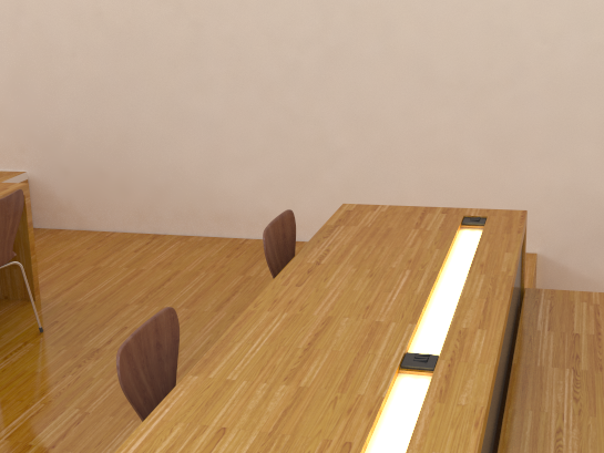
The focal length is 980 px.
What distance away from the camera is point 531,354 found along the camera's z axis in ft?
11.2

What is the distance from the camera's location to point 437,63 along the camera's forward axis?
5368 millimetres

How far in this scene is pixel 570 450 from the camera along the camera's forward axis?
2.76 metres

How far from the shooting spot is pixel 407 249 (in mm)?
3547

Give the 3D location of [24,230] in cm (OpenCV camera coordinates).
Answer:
(-138, 2, 482)

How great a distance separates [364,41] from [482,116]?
77 centimetres

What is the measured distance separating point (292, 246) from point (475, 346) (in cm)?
124

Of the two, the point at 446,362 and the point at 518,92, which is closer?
the point at 446,362

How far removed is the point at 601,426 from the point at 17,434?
78.9 inches

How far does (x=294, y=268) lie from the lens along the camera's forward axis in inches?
133

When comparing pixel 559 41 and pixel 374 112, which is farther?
pixel 374 112

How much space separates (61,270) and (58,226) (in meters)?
0.93

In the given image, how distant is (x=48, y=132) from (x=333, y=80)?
187 cm

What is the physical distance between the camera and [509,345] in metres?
3.38

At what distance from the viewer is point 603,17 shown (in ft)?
16.7

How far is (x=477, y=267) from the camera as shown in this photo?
3.33 m

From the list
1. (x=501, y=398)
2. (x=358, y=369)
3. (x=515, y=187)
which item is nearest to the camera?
(x=358, y=369)

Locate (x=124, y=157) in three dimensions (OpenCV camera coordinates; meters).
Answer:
(-1.09, -0.42, 6.01)

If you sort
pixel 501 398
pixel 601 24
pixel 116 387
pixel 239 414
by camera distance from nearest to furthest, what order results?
1. pixel 239 414
2. pixel 501 398
3. pixel 116 387
4. pixel 601 24

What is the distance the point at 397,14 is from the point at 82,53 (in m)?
1.93

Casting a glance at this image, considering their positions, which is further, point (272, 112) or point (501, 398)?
point (272, 112)

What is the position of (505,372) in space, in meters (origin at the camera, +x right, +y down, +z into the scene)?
(0.66, 0.48, 3.26)

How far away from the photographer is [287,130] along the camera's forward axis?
5687mm
